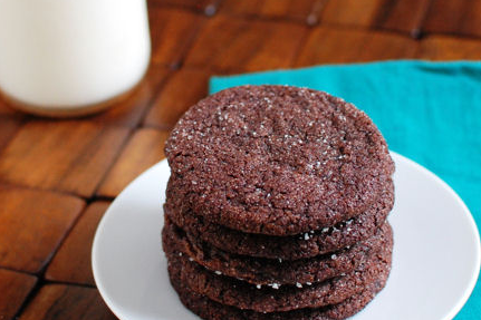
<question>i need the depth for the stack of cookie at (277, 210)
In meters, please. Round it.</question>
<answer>0.44 m, roughly.</answer>
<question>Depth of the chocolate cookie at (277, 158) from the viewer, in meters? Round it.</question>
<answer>It's roughly 0.46 m from the lens.</answer>
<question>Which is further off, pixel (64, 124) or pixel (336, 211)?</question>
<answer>Pixel (64, 124) is further away.</answer>
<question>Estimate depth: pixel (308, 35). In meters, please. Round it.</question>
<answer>The depth is 0.63 m.</answer>
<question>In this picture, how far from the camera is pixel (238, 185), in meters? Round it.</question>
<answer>Somewhere near 0.45 m.</answer>
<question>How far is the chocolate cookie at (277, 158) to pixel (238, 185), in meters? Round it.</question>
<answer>Somewhere around 0.02 m.</answer>
